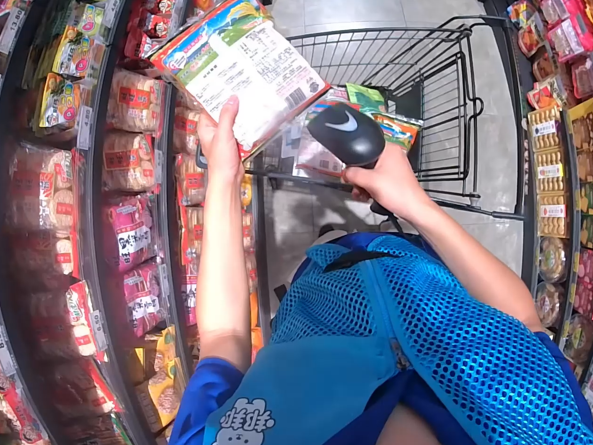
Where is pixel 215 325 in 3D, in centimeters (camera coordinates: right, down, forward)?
(-11.3, 14.2, 36.8)

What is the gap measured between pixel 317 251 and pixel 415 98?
58.2 centimetres

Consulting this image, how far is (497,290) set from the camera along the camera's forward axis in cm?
28.2

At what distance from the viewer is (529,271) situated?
43.37 inches

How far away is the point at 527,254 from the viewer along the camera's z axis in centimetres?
113.8

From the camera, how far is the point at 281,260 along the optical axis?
1.480 meters

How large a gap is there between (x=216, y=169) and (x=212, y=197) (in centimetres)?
4.0

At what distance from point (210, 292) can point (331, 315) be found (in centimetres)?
17.1

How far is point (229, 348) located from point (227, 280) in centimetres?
9.5

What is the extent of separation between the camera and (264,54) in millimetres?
350

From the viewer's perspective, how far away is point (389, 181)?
0.324m

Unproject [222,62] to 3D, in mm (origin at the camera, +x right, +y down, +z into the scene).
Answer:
(-105, -216, 340)

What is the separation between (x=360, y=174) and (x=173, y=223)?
633 millimetres

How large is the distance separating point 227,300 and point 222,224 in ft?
0.343

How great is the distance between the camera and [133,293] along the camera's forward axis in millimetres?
606

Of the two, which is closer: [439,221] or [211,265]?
[439,221]

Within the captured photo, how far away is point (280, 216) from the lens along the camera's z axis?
143.7cm

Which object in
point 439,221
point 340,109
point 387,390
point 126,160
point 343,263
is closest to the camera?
point 387,390

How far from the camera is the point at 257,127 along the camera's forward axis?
1.289 ft

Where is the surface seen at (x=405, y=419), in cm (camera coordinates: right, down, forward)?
(7.5, 14.3, 15.9)

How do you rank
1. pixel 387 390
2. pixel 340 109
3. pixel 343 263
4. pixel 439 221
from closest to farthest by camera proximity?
pixel 387 390
pixel 439 221
pixel 340 109
pixel 343 263

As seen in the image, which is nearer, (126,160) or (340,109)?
(340,109)

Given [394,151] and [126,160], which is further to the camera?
[126,160]
